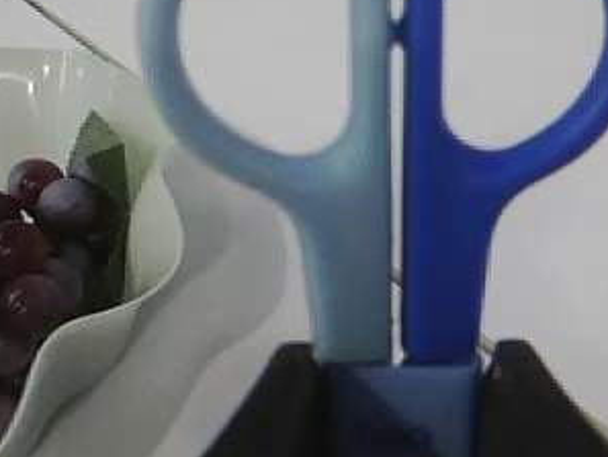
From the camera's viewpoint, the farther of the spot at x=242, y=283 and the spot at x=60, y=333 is the spot at x=242, y=283.
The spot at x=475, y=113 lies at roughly 15 inches from the camera.
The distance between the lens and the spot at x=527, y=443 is 4 inches.
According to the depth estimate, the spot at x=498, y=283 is 13 inches from the camera.
